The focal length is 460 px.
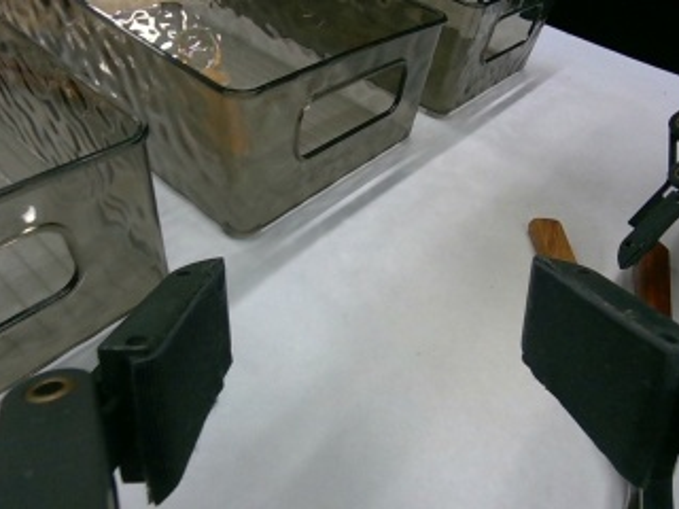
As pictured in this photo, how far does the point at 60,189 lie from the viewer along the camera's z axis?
0.13 metres

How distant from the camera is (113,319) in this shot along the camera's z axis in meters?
0.18

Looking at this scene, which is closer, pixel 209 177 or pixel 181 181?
pixel 209 177

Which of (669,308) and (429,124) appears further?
(429,124)

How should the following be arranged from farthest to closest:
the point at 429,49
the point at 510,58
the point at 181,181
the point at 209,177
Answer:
the point at 510,58 → the point at 429,49 → the point at 181,181 → the point at 209,177

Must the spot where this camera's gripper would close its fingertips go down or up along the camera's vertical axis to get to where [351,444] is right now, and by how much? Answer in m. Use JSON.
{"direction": "down", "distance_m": 0.060}

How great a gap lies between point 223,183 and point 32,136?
10.9 centimetres

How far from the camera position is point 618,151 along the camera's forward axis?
13.06 inches

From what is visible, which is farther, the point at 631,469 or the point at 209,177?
the point at 209,177

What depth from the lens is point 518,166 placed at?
0.984 ft

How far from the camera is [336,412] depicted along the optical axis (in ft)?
0.56

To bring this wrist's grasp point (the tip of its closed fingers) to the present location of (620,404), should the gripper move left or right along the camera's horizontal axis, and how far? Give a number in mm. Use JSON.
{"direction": "right", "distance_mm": 35}

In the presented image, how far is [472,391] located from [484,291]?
0.181ft

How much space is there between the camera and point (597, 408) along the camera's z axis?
79 mm

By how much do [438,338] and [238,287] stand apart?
0.294ft

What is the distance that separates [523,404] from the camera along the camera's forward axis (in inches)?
7.17

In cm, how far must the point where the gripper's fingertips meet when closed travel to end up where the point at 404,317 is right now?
9.4

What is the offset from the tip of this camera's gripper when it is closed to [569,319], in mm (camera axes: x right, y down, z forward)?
(33, 4, -28)

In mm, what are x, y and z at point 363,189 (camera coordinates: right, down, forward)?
(14, -37, 261)

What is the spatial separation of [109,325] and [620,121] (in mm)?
391

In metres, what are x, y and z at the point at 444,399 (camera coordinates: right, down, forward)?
(0.041, 0.057, 0.179)

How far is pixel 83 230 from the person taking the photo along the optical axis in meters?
0.14

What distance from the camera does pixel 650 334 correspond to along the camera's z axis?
69 millimetres

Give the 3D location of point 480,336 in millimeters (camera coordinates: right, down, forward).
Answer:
(62, 36, 202)

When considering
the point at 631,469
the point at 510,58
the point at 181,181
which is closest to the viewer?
the point at 631,469

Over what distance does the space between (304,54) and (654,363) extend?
12.52 inches
